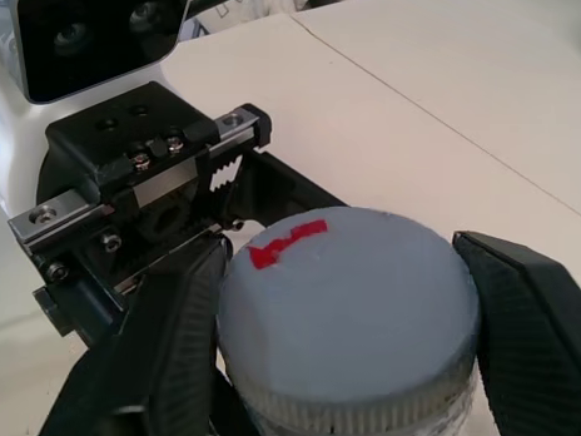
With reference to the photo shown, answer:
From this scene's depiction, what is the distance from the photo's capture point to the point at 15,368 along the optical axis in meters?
0.273

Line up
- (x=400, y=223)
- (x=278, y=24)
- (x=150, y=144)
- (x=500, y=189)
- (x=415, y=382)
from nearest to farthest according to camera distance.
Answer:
1. (x=415, y=382)
2. (x=400, y=223)
3. (x=150, y=144)
4. (x=500, y=189)
5. (x=278, y=24)

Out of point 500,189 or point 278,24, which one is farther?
point 278,24

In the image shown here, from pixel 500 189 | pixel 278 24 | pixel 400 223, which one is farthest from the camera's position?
pixel 278 24

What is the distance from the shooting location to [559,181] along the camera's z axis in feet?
1.161

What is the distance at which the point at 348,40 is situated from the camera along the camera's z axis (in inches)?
22.43

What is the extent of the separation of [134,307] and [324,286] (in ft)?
0.106

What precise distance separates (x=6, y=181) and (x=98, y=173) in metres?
0.043

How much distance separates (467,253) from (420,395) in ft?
0.109

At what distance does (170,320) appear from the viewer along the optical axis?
0.236 feet

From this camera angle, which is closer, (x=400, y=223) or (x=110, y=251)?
(x=400, y=223)

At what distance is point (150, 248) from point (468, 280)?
0.094 m

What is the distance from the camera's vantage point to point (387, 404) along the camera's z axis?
0.073 meters

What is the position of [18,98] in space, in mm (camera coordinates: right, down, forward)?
(-71, -31, 129)

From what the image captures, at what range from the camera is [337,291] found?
87 millimetres

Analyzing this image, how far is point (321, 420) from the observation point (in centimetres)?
7.4

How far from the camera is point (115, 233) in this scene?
0.133 m

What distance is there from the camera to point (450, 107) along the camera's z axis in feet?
1.452

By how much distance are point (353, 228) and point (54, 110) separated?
89mm

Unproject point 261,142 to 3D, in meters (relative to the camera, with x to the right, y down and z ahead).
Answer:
(-0.009, -0.024, 0.157)

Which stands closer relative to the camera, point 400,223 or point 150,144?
point 400,223

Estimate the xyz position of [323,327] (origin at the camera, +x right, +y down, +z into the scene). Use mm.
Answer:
(6, 18, 82)
